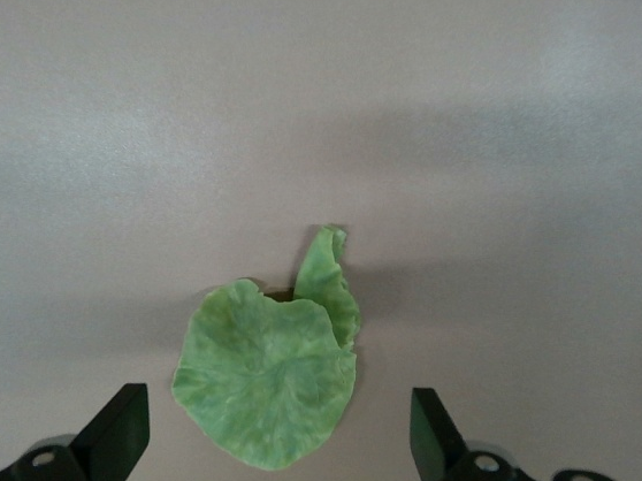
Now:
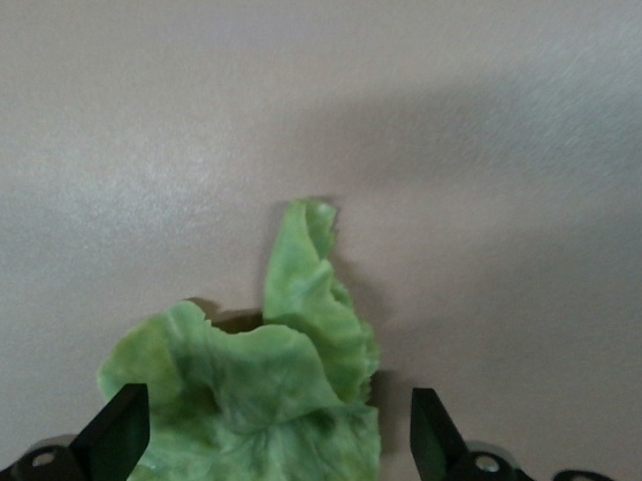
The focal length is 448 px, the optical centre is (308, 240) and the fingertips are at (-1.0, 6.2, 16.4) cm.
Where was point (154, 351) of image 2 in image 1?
[223, 308]
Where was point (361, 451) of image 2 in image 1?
[343, 379]
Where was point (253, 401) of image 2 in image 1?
[284, 343]
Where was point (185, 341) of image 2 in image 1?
[242, 304]
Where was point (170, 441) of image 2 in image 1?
[223, 366]
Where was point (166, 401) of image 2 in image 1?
[227, 339]
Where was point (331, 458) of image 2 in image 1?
[324, 382]
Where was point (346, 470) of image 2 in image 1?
[333, 390]
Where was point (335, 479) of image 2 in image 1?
[325, 395]
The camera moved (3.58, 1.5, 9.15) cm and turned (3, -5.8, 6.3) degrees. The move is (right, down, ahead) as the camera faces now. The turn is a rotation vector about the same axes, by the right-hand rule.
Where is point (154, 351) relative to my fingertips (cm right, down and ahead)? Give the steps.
Match in image 1: (223, 308)
Lens distortion: small
Corrected for the turn = (223, 308) rotated by (-3, 5.8, -6.3) degrees = (278, 338)
Shift in x = 278 - 154 = 124 px
Pixels from centre = 278 - 308 = -30 px
Depth = (focal length * move right - pixels from centre * move ahead) / shift = (448 * 3.58 - (-30) * 9.15) / 124 = (1603.84 - (-274.5)) / 124 = 1878.34 / 124 = 15.1 cm
Right of the camera = (x - centre x) * depth / focal length = (154 - 308) * 15.1 / 448 = -5.2 cm
Down from the camera = (y - centre y) * depth / focal length = (351 - 240) * 15.1 / 448 = 3.7 cm
Offset = (right, down, depth) - fingertips = (-5.2, 3.7, 15.1) - (-1.0, 6.2, 16.4) = (-4.2, -2.5, -1.3) cm
Between the fingers? no
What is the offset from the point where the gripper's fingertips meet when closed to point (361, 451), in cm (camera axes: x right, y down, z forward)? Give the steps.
Match in image 1: (343, 379)
Lens distortion: small
Corrected for the turn = (343, 379) rotated by (-3, 5.8, -6.3) degrees = (407, 400)
Shift in y = 400 - 451 = -51 px
Pixels from centre = 400 - 240 = 160 px
Depth = (focal length * move down - pixels from centre * move ahead) / shift = (448 * 1.5 - 160 * 9.15) / (-51) = (672 - 1464) / (-51) = -792 / (-51) = 15.5 cm
Right of the camera = (x - centre x) * depth / focal length = (361 - 308) * 15.5 / 448 = 1.8 cm
Down from the camera = (y - centre y) * depth / focal length = (451 - 240) * 15.5 / 448 = 7.3 cm
Offset = (right, down, depth) - fingertips = (1.8, 7.3, 15.5) - (-1.0, 6.2, 16.4) = (2.8, 1.1, -0.9) cm
Between the fingers? maybe
